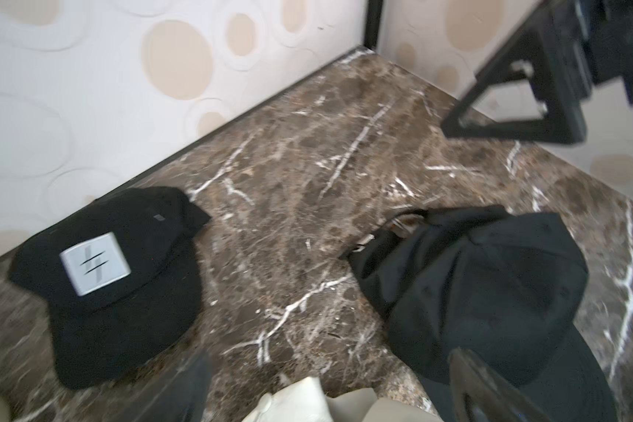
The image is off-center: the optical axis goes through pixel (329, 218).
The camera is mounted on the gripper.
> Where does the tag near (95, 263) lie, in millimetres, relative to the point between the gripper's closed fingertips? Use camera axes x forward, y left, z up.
[174, 253, 6]
